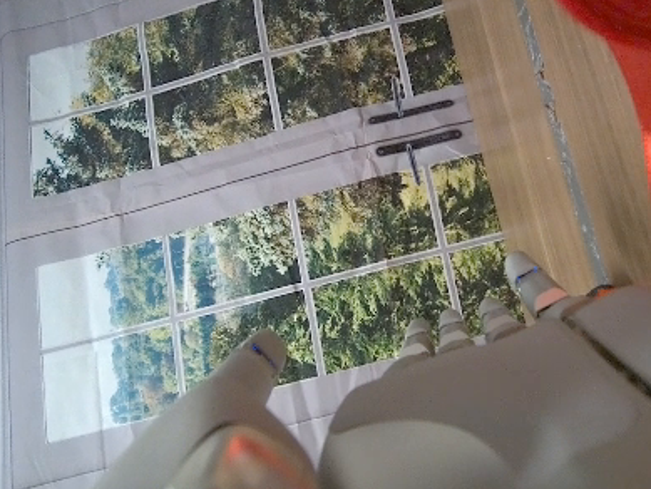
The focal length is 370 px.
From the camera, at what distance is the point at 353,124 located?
21.64 inches

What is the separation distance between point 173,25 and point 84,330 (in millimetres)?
452

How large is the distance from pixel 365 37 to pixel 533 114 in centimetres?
37.0

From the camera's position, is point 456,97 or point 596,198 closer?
point 596,198

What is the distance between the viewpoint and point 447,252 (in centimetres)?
49.3

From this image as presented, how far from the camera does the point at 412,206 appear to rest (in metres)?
0.512

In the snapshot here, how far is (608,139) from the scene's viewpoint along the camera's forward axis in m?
0.172

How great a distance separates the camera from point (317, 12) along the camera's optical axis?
1.966 ft

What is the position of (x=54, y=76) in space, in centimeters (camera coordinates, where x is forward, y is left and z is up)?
(71.3, 42.7, 25.1)

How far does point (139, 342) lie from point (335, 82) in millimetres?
446

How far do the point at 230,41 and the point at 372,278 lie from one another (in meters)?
0.412

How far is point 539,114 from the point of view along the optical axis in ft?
0.847

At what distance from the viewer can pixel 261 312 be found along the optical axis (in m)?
0.549

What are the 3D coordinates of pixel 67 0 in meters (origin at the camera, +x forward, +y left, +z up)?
(0.735, 0.418, 0.375)

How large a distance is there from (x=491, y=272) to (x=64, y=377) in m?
0.619

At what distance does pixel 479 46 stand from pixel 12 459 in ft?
2.591

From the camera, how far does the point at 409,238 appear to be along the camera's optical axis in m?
0.508

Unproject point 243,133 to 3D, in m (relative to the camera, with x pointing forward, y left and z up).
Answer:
(0.598, 0.115, 0.153)

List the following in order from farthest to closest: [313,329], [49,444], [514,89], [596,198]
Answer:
[49,444] → [313,329] → [514,89] → [596,198]

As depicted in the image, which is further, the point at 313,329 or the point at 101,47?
the point at 101,47

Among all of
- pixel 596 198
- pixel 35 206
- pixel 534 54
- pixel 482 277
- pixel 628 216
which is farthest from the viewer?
pixel 35 206

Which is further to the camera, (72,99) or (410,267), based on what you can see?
(72,99)

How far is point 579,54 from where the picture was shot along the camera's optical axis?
0.183 metres
